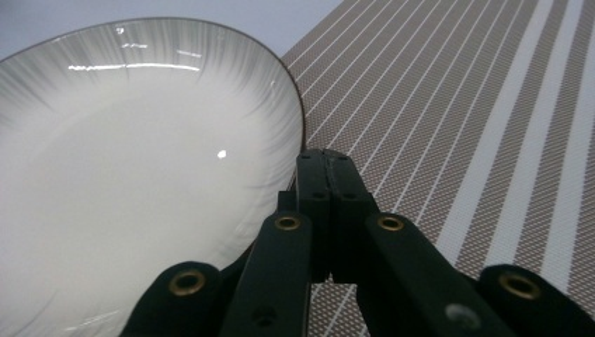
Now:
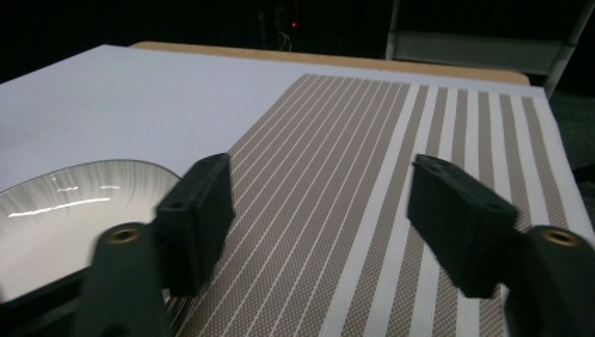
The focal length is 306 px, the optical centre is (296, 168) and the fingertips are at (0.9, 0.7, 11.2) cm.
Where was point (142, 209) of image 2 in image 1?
[215, 86]
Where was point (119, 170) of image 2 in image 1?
[189, 32]
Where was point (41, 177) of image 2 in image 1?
[95, 26]
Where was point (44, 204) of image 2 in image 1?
[99, 60]
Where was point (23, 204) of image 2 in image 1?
[75, 56]
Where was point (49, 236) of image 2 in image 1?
[107, 100]
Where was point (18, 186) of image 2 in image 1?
[71, 34]
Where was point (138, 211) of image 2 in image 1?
[210, 86]
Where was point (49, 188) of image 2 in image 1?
[105, 42]
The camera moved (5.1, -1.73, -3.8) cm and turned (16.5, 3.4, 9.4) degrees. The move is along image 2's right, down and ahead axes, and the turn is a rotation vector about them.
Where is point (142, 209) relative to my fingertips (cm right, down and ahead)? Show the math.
Match in image 1: (215, 86)
Lens distortion: small
Without the rotation = (215, 86) rotated by (-16.5, -3.4, -9.4) degrees = (193, 191)
Disparity in x = 193 − 142 = 51 px
Pixels from centre = 193 − 296 = -103 px
Depth = (focal length × move right − pixels from centre × move ahead) ÷ disparity = (306 × 5.1 − (-103) × (-3.8)) ÷ 51 = (1560.6 − 391.4) ÷ 51 = 1169.2 ÷ 51 = 22.9 cm
Right of the camera = (x − centre x) × depth ÷ focal length = (142 − 296) × 22.9 ÷ 306 = -11.5 cm
Down from the camera = (y − centre y) × depth ÷ focal length = (209 − 168) × 22.9 ÷ 306 = 3.1 cm
Offset = (right, down, depth) − fingertips = (-11.5, 3.1, 22.9) − (0.9, 0.7, 11.2) = (-12.4, 2.4, 11.7) cm
Between the fingers? no
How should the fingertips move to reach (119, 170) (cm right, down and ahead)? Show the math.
Match in image 1: (189, 32)
Lens distortion: small
Without the rotation = (189, 32) rotated by (-16.5, -3.4, -9.4) degrees = (164, 145)
Disparity in x = 164 − 119 = 45 px
Pixels from centre = 164 − 296 = -132 px
Depth = (focal length × move right − pixels from centre × move ahead) ÷ disparity = (306 × 5.1 − (-132) × (-3.8)) ÷ 45 = (1560.6 − 501.6) ÷ 45 = 1059 ÷ 45 = 23.5 cm
Right of the camera ≈ -13.7 cm
Down from the camera ≈ 0.2 cm
Offset = (right, down, depth) − fingertips = (-13.7, 0.2, 23.5) − (0.9, 0.7, 11.2) = (-14.6, -0.5, 12.3) cm
Between the fingers? no
